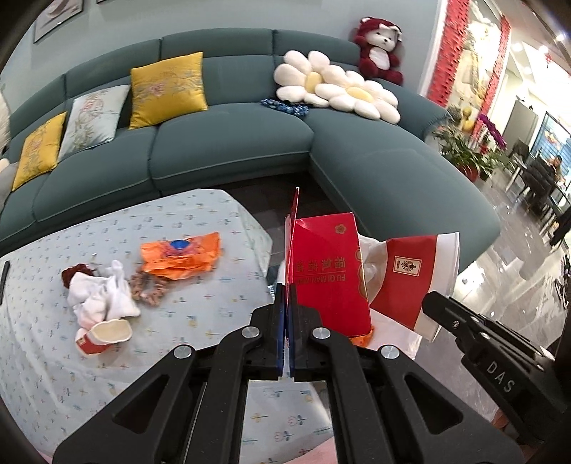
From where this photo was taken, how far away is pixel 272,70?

It's roughly 43.2 inches from the lens.

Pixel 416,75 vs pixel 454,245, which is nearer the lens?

Pixel 454,245 is the nearer one.

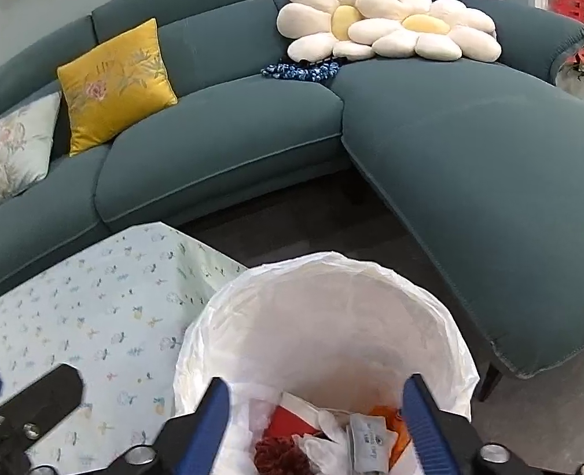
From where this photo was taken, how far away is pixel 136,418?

It's roughly 11.7 inches from the lens.

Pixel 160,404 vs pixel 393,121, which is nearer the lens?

Pixel 160,404 is the nearer one.

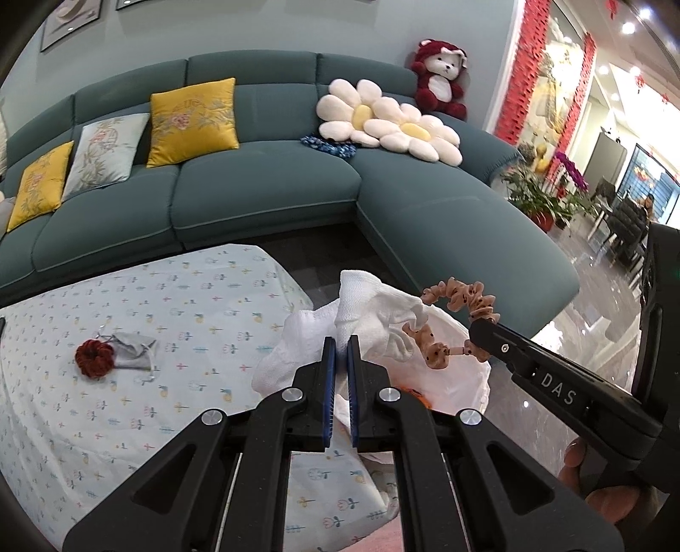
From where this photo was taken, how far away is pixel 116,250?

It's roughly 25.3 inches from the lens.

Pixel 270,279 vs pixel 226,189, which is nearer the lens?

Pixel 270,279 is the nearer one.

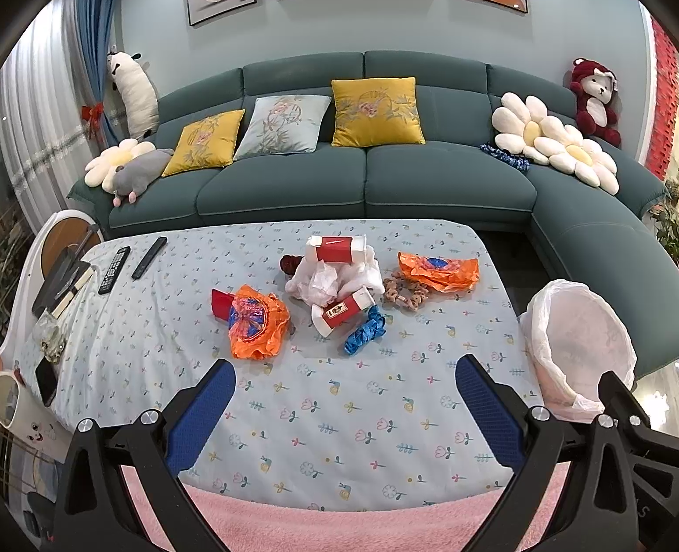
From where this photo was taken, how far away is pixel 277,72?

It's roughly 46.5 inches from the lens.

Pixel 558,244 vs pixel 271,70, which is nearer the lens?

Pixel 558,244 is the nearer one.

